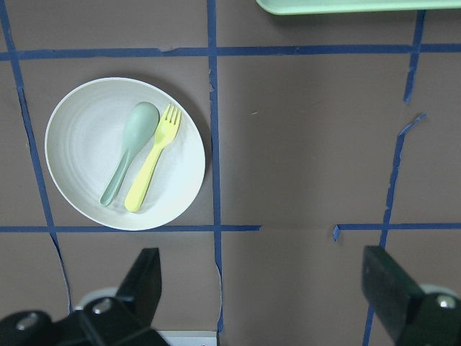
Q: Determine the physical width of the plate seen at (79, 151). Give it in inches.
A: 7.8 in.
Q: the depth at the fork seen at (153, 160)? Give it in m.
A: 0.431 m.
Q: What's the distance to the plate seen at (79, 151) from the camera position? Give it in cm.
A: 43.4 cm.
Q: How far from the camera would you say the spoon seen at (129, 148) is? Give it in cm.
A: 42.0 cm.
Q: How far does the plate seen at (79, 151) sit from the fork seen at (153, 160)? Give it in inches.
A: 3.8 in.
